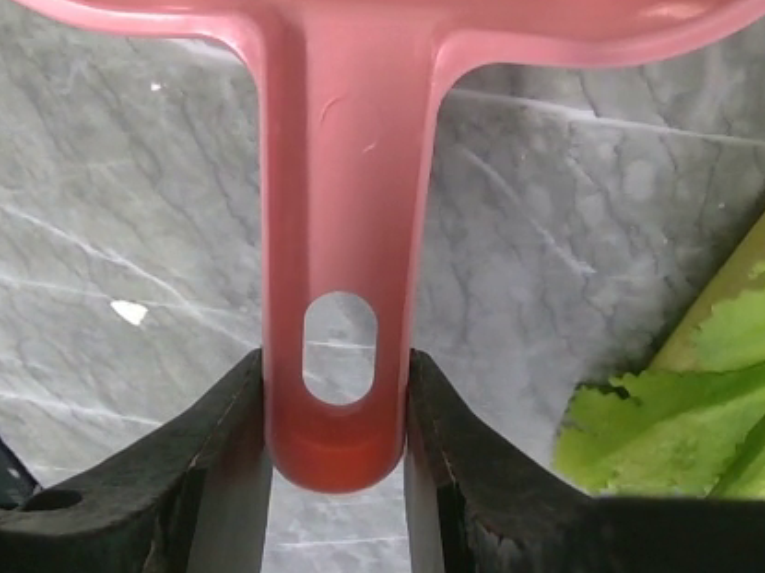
Edge to edge, how wide is the dustpan handle located at (347, 107)?
1) 1.0in
2) 0.6in
1
